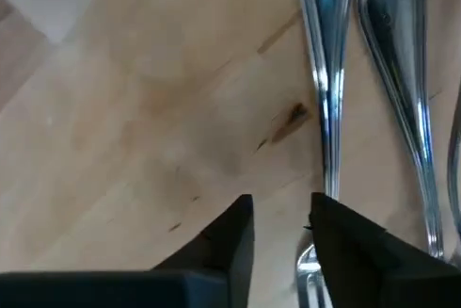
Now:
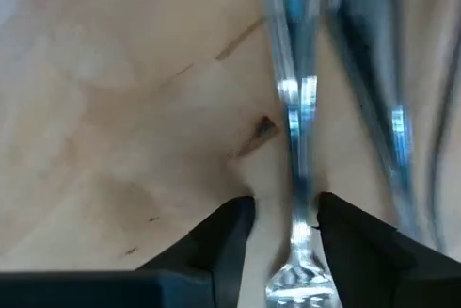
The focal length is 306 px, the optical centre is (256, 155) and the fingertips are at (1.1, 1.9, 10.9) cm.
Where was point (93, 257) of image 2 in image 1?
[143, 234]
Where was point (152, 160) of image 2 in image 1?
[196, 145]
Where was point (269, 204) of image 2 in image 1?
[301, 183]
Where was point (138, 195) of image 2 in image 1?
[183, 177]
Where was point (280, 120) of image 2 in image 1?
[313, 106]
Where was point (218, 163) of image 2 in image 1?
[256, 147]
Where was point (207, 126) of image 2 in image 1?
[247, 114]
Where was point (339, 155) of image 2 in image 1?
[366, 136]
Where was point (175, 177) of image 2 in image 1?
[216, 161]
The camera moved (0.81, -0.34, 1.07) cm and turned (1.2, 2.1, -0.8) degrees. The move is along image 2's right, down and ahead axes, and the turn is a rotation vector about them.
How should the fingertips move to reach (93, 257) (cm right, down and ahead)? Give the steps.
Same point in image 1: (143, 234)
Lens distortion: small
Without the rotation = (143, 234) rotated by (-1.2, -2.1, 0.8) degrees = (128, 240)
Shift in x = 128 - 93 = 35 px
Pixels from centre = 128 - 256 = -128 px
Depth = (focal length * move right - pixels from centre * move ahead) / shift = (306 * 0.81 - (-128) * 1.07) / 35 = (247.86 - (-136.96)) / 35 = 384.82 / 35 = 11.0 cm
Right of the camera = (x - centre x) * depth / focal length = (93 - 256) * 11.0 / 306 = -5.9 cm
Down from the camera = (y - centre y) * depth / focal length = (257 - 155) * 11.0 / 306 = 3.7 cm
From the fingertips = (right, down, depth) - fingertips = (-5.9, 3.7, 11.0) - (1.1, 1.9, 10.9) = (-7.0, 1.8, 0.1) cm
Between the fingers? no
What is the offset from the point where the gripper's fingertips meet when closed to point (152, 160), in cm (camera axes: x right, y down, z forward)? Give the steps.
Same point in image 1: (196, 145)
Lens distortion: small
Without the rotation = (196, 145) rotated by (-1.2, -2.1, 0.8) degrees = (184, 150)
Shift in x = 184 - 152 = 32 px
Pixels from centre = 184 - 256 = -72 px
Depth = (focal length * move right - pixels from centre * move ahead) / shift = (306 * 0.81 - (-72) * 1.07) / 32 = (247.86 - (-77.04)) / 32 = 324.9 / 32 = 10.2 cm
Right of the camera = (x - centre x) * depth / focal length = (152 - 256) * 10.2 / 306 = -3.5 cm
Down from the camera = (y - centre y) * depth / focal length = (160 - 155) * 10.2 / 306 = 0.2 cm
From the fingertips = (right, down, depth) - fingertips = (-3.5, 0.2, 10.2) - (1.1, 1.9, 10.9) = (-4.6, -1.7, -0.7) cm
Between the fingers? no
